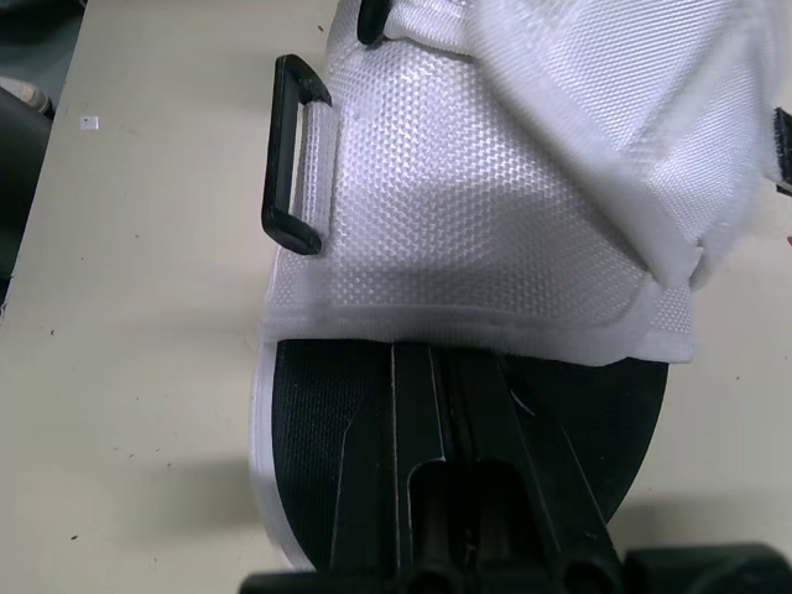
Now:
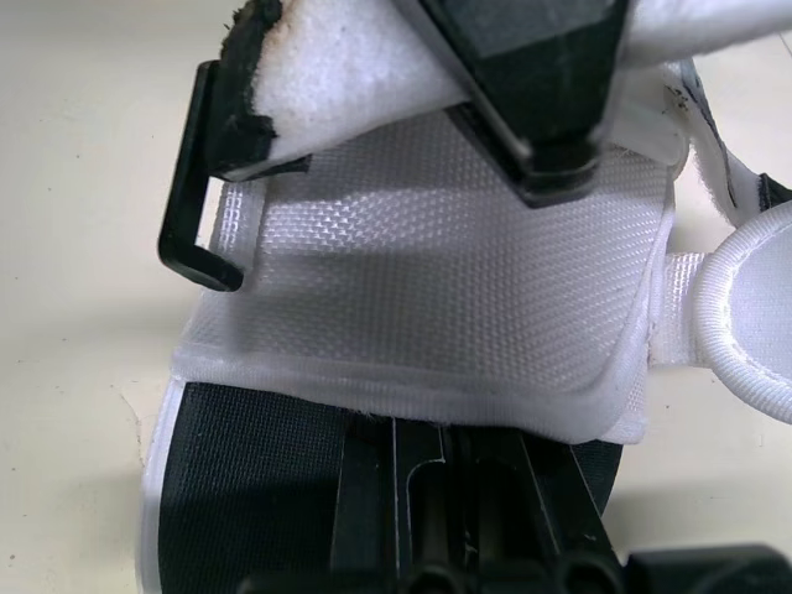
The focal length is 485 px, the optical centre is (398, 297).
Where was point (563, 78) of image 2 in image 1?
moved
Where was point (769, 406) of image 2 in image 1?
out of view
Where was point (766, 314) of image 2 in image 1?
out of view
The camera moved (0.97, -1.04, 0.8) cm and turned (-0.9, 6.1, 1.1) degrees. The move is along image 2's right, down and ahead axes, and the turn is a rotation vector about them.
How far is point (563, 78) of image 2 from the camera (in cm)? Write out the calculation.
In image 1: it moved, so can't triangulate
Estimated depth ≈ 5.1 cm
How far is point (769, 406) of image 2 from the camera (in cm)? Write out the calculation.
In image 1: out of view, so can't triangulate
Estimated depth ≈ 8.5 cm
